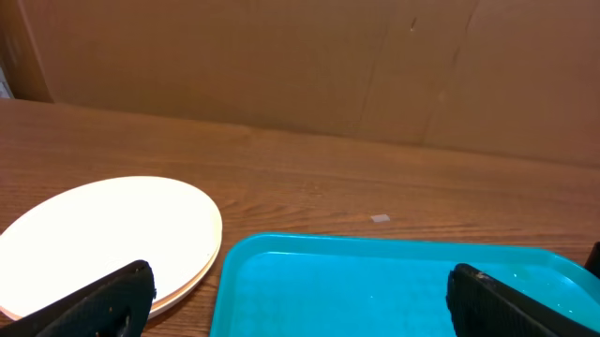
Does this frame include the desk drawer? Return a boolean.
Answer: False
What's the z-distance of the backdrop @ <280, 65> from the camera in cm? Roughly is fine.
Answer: 56
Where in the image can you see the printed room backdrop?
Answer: Not in view
